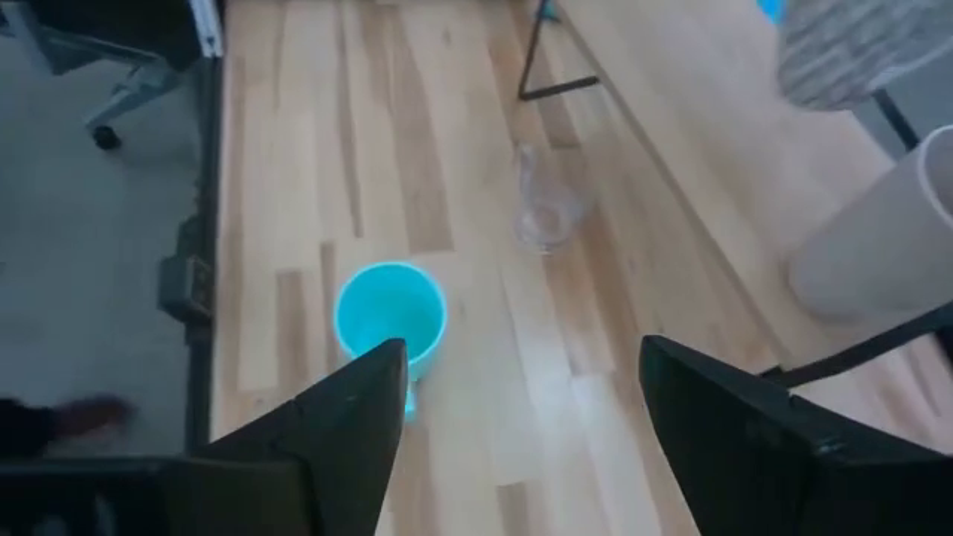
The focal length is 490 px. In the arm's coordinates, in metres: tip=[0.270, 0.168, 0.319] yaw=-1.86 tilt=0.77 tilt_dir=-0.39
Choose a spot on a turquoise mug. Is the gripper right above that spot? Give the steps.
Turquoise mug: at (392, 302)
Going straight down, the gripper lands at: (452, 445)
Error right in the image ~ -0.056 m
Error up in the image ~ 0.113 m
Image right, in the arm's axes = (cos(yaw), sin(yaw)) = (cos(-1.86), sin(-1.86)) = (-0.285, -0.958)
Image up, in the arm's axes = (-sin(yaw), cos(yaw)) = (0.958, -0.285)
Move = error right * image right + error up * image up = -0.056 * (-0.285, -0.958) + 0.113 * (0.958, -0.285) = (0.124, 0.021) m
Target = tip + move = (0.270, 0.168) + (0.124, 0.021) = (0.394, 0.189) m
Length of the move = sqrt(0.124**2 + 0.021**2) = 0.126 m
Lined up (within 0.02 m)? 0.126 >= 0.02, so no
